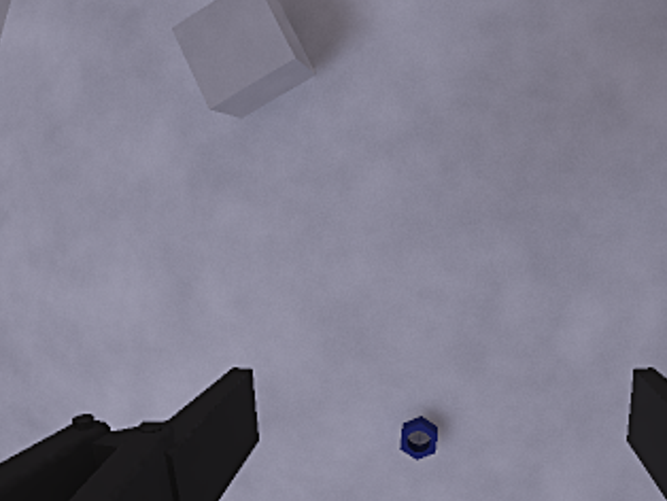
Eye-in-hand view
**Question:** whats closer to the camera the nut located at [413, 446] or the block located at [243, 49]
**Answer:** block

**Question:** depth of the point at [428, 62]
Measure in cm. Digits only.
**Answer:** 24.1

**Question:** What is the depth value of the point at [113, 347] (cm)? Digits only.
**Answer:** 28.4

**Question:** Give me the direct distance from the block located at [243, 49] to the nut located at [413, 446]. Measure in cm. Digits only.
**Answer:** 18.2

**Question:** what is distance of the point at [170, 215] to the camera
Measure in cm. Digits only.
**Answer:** 26.9

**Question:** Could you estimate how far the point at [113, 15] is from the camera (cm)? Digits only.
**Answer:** 26.4

